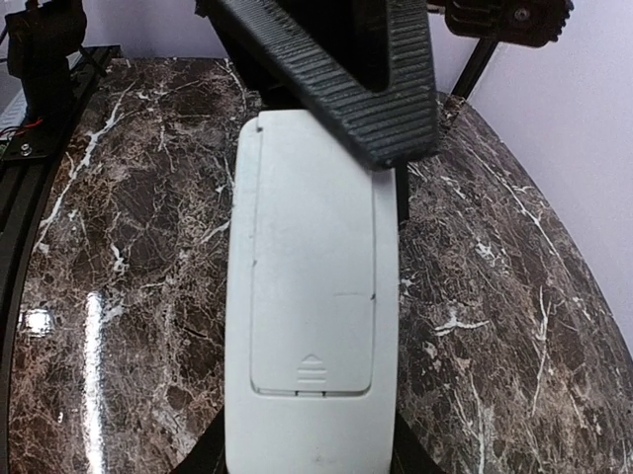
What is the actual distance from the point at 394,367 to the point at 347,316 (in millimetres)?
14

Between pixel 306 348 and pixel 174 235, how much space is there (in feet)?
0.776

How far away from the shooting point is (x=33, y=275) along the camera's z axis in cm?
21.1

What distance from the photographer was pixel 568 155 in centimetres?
46.4

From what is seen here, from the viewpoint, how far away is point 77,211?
10.14 inches

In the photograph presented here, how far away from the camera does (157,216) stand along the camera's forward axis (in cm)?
27.8

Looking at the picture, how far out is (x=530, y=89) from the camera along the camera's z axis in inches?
20.59

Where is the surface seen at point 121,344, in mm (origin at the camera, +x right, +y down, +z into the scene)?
(-130, 74, 205)

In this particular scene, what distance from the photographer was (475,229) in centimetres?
37.6

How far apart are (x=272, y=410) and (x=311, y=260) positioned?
31 millimetres

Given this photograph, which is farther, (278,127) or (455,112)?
(455,112)

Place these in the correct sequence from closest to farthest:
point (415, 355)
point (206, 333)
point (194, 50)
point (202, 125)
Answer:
point (206, 333) < point (415, 355) < point (202, 125) < point (194, 50)

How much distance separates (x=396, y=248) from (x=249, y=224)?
30 mm

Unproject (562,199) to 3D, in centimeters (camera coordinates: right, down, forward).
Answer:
(45.3, -6.7, 48.2)

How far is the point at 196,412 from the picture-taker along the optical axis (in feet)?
0.633

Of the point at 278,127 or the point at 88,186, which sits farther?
the point at 88,186

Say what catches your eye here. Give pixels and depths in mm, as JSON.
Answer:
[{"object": "remote control", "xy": [312, 297], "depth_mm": 65}]

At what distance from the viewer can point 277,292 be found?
6.6 cm
